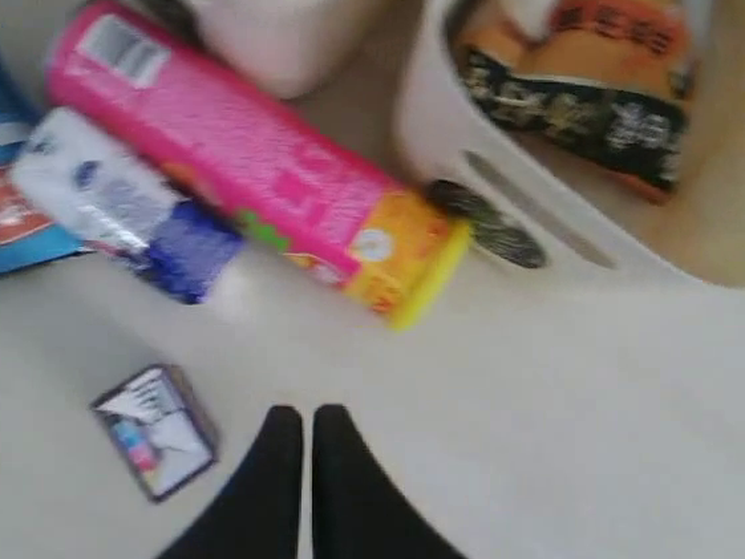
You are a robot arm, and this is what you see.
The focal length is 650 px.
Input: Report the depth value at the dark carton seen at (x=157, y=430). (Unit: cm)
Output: 26.4
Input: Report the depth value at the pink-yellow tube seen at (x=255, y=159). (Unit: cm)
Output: 31.0
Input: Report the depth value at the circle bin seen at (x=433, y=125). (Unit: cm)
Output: 28.4
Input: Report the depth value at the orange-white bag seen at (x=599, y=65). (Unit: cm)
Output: 30.2
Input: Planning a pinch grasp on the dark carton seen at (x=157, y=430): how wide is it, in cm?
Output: 3.4
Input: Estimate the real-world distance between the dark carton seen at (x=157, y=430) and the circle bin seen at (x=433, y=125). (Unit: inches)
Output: 6.8
